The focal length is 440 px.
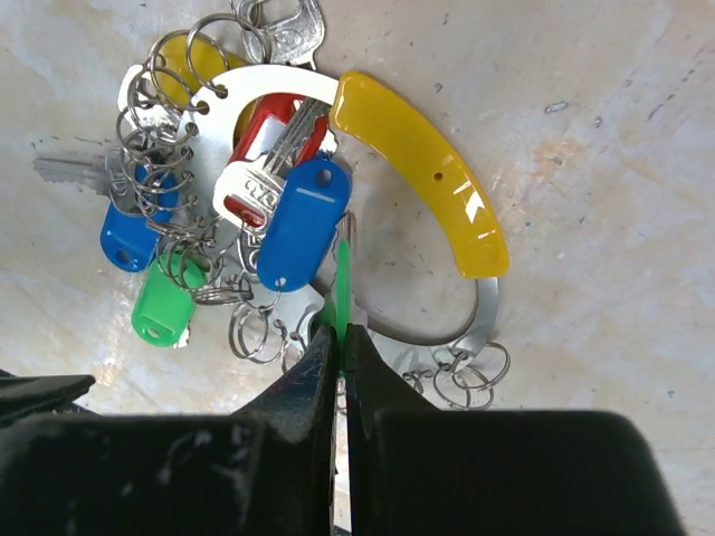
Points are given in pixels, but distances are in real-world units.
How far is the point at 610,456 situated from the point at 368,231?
0.12 metres

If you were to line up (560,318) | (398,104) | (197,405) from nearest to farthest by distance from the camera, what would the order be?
(398,104) → (560,318) → (197,405)

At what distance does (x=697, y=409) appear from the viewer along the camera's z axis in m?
0.17

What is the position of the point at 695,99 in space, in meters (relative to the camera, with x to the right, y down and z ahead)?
(0.095, -0.048, 0.121)

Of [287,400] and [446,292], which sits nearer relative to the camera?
[287,400]

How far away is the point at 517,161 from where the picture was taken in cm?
13.6

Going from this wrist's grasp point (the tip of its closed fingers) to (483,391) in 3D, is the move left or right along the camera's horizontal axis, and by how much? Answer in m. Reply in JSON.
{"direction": "right", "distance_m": 0.055}

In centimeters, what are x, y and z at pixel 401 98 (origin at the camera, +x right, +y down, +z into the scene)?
(1.3, -5.2, 13.2)

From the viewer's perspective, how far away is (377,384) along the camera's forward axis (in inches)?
3.59

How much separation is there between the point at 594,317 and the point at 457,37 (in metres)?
0.10

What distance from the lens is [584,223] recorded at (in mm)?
141

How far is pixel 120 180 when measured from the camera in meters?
0.15

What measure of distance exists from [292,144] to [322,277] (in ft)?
0.17

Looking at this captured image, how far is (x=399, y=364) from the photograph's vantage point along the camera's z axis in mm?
176

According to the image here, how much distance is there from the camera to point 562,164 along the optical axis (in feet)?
0.44

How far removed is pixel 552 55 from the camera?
12.2 cm

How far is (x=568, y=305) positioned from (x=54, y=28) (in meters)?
0.20

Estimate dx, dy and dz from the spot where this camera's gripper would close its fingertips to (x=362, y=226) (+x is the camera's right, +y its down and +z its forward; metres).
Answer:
(0.005, -0.036, 0.004)

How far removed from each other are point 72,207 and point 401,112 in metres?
0.13

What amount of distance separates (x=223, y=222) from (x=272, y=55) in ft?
0.19

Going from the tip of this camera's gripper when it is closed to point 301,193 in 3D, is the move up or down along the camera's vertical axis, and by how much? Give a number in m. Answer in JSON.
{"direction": "up", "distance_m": 0.045}

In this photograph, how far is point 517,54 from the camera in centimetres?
12.3

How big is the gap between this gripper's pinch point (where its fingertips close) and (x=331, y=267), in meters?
0.03

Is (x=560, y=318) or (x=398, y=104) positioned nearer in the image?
(x=398, y=104)

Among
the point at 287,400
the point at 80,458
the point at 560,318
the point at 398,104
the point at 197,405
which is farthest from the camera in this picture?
the point at 197,405

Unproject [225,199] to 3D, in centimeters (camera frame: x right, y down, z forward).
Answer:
(-4.4, -2.4, 14.5)

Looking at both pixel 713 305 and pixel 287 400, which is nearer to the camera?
pixel 287 400
